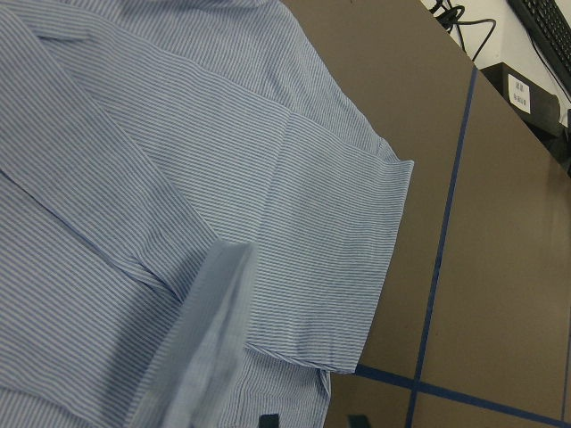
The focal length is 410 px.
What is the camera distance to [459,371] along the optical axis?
0.471 meters

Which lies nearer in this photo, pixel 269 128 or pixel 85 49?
pixel 85 49

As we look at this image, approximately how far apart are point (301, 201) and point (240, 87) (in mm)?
100

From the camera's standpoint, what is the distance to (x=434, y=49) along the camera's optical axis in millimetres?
483

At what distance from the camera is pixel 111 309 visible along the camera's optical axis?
9.55 inches

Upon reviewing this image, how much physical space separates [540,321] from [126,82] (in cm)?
64.2

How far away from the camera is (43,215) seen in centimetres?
22.4

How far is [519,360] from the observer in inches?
22.28

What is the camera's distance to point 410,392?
415 millimetres

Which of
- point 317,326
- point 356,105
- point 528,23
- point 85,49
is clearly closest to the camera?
point 85,49

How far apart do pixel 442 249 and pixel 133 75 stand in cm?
36.2

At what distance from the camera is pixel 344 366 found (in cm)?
30.2

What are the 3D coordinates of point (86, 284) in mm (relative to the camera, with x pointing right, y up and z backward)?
(-113, -39, -235)

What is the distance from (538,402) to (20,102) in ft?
2.331

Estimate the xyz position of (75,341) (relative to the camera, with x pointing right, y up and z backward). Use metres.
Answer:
(-0.115, -0.069, -0.226)

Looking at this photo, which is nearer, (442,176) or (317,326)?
(317,326)

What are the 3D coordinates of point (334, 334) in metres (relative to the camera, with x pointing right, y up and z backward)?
(0.036, -0.089, -0.311)

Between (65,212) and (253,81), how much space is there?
167 mm

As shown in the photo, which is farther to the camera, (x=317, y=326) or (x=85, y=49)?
(x=317, y=326)

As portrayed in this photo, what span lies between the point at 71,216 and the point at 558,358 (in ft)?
2.383

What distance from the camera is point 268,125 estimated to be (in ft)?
1.057

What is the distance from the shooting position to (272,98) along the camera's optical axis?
329 mm

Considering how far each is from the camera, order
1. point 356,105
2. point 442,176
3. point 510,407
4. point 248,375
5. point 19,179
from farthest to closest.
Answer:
point 510,407, point 442,176, point 356,105, point 248,375, point 19,179
